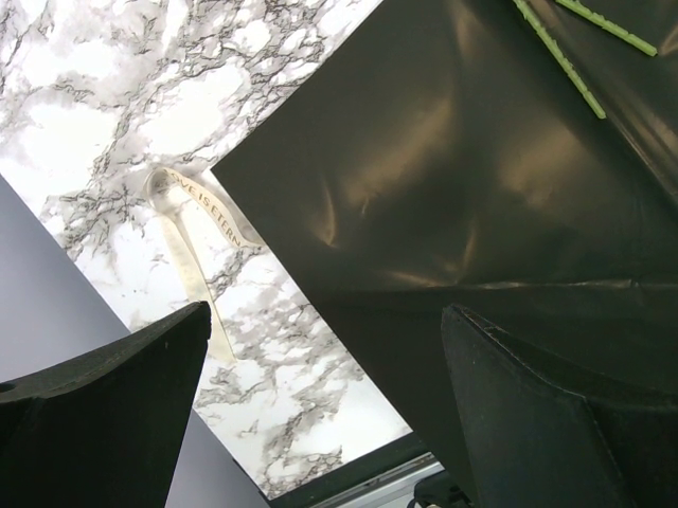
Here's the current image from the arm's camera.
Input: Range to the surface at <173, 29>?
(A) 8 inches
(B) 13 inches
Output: B
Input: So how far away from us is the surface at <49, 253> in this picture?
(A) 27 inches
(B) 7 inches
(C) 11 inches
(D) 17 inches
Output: D
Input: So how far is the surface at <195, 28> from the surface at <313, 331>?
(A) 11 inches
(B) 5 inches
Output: A
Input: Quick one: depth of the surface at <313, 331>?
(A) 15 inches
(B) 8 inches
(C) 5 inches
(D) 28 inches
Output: A
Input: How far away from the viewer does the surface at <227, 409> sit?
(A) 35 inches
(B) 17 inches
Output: B
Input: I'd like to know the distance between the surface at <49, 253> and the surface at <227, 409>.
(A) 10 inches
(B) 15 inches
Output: A
